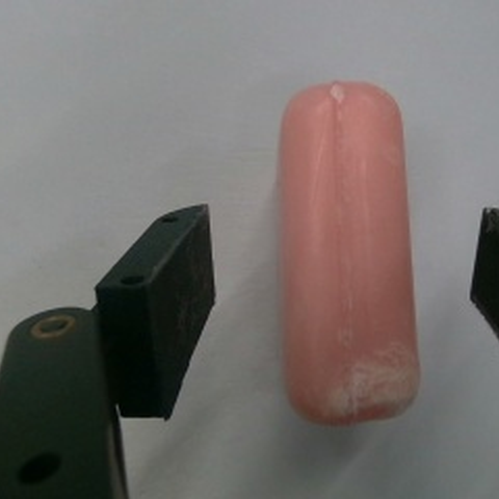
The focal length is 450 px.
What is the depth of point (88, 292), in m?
0.141
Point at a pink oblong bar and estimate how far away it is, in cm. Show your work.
Location: (348, 281)
Edges: (340, 83), (354, 422)
Size in the image = sqrt((354 - 340)^2 + (422 - 83)^2) = 339 px
True size ≈ 7.5 cm
Distance = focal length * true size / size in the image = 450 * 7.5 / 339 = 10.0 cm
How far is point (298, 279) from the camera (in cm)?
9.8
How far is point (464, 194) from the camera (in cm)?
16.0
